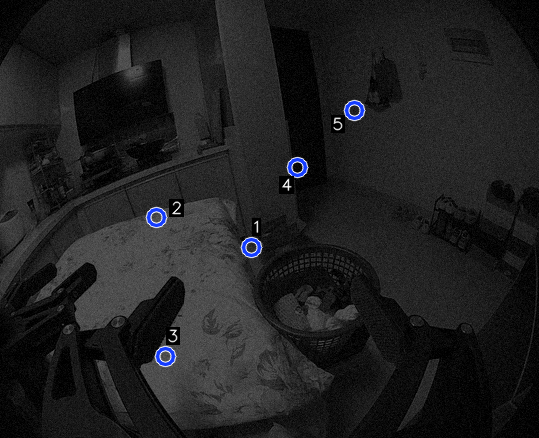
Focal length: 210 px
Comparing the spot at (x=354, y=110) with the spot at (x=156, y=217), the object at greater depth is the spot at (x=354, y=110).
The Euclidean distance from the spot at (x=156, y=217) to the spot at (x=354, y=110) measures 6.8 feet.
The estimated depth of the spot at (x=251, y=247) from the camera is 5.1 feet.
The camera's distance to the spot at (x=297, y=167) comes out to 7.7 feet.
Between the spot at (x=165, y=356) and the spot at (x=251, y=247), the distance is 4.5 feet.
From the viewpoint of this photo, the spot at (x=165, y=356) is 0.7 feet away.
